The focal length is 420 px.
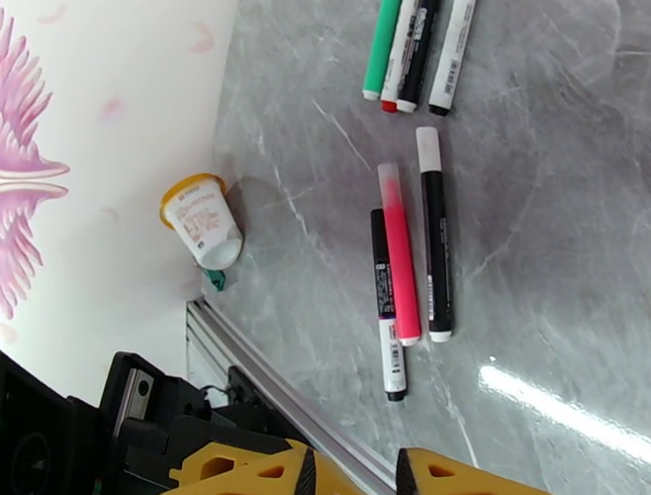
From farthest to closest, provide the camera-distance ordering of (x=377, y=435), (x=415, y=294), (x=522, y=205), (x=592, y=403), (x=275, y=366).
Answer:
1. (x=275, y=366)
2. (x=377, y=435)
3. (x=415, y=294)
4. (x=522, y=205)
5. (x=592, y=403)

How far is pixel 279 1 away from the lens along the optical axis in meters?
0.462

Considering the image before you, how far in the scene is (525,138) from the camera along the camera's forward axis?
223 millimetres

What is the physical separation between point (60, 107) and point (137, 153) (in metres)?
0.160

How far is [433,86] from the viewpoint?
0.261 metres

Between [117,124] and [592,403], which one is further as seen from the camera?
[117,124]

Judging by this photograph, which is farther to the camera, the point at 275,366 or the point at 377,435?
the point at 275,366

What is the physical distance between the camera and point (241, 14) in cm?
55.5

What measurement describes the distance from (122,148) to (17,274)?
27.8 centimetres

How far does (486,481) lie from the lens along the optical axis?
0.067 meters

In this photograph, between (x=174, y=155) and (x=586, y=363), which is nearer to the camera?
(x=586, y=363)

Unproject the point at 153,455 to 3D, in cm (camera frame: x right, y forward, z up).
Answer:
(-5.5, 11.1, -6.5)

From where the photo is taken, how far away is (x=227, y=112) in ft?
1.907

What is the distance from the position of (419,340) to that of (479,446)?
9.1cm

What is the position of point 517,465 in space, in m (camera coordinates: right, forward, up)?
(0.123, 0.222, -0.142)

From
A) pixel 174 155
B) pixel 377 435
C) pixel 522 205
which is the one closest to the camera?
pixel 522 205

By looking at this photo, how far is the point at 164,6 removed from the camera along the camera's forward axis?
556 millimetres

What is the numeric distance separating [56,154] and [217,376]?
0.437m

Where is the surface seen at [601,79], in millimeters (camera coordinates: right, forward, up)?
(150, 178, 95)

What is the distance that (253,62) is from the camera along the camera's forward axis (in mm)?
512

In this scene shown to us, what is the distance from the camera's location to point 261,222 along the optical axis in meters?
0.488

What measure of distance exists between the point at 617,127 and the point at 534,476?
217 mm

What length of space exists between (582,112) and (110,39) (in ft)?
2.106
